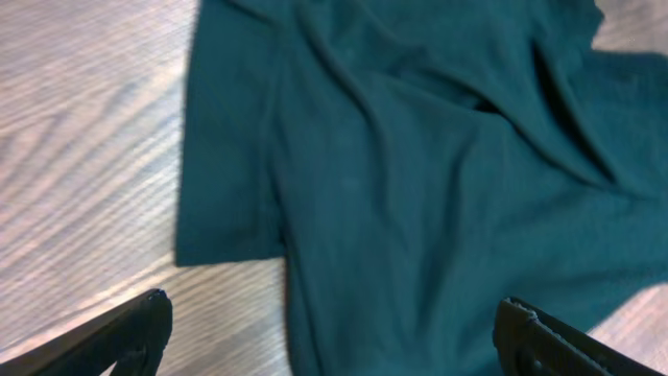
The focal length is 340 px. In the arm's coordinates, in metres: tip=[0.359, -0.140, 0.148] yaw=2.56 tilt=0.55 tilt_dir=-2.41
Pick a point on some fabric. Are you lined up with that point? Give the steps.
Fabric: at (425, 147)
Where the gripper would land: (299, 250)
Gap right in the image ≈ 0.098 m
Gap up in the image ≈ 0.081 m
Image right, in the arm's axes = (cos(yaw), sin(yaw)) = (cos(2.56), sin(2.56)) = (-0.836, 0.549)
Image up, in the arm's axes = (-sin(yaw), cos(yaw)) = (-0.549, -0.836)
Move = gap right × image right + gap up × image up = 0.098 × (-0.836, 0.549) + 0.081 × (-0.549, -0.836) = (-0.126, -0.014) m
Goal = tip + move = (0.359, -0.140) + (-0.126, -0.014) = (0.233, -0.154) m
Length of the move = √((-0.126)² + (-0.014)²) = 0.127 m
Lined up (within 0.02 m)? 0.127 ≥ 0.02, so no
